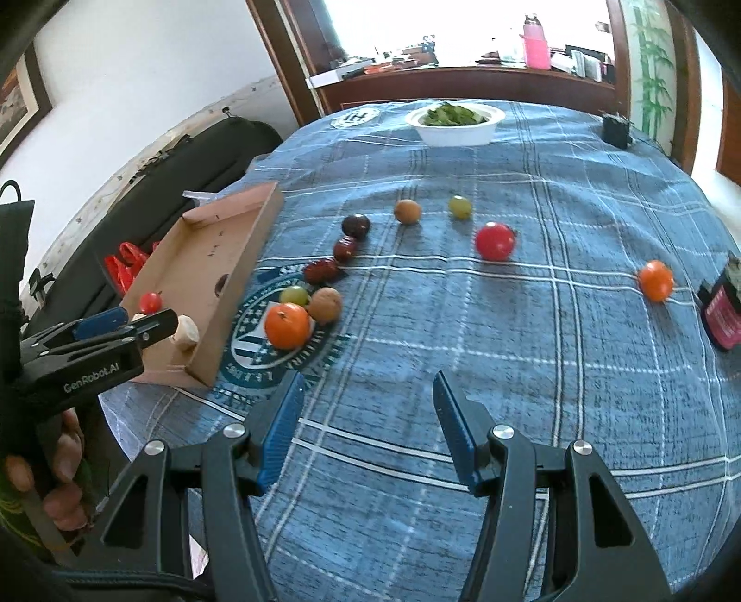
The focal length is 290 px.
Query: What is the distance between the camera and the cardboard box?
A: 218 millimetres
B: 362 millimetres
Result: B: 362 millimetres
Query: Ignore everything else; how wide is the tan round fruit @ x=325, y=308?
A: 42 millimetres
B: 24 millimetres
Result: B: 24 millimetres
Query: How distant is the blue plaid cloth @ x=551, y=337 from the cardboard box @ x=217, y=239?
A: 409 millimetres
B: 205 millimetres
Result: A: 409 millimetres
